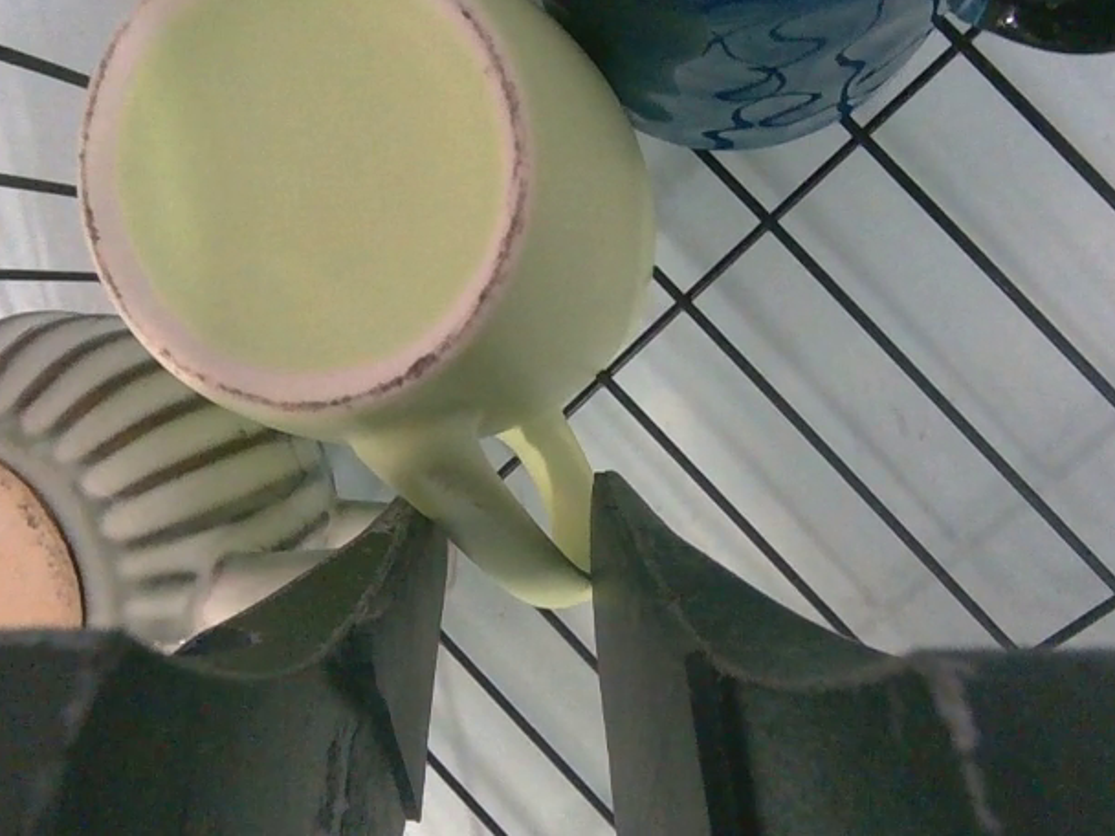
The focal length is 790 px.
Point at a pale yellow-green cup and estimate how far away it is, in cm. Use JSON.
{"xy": [371, 217], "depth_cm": 8.9}
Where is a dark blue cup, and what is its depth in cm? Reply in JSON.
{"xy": [749, 46], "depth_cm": 10.7}
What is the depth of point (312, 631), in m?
0.077
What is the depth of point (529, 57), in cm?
9.1
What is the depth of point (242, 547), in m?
0.147
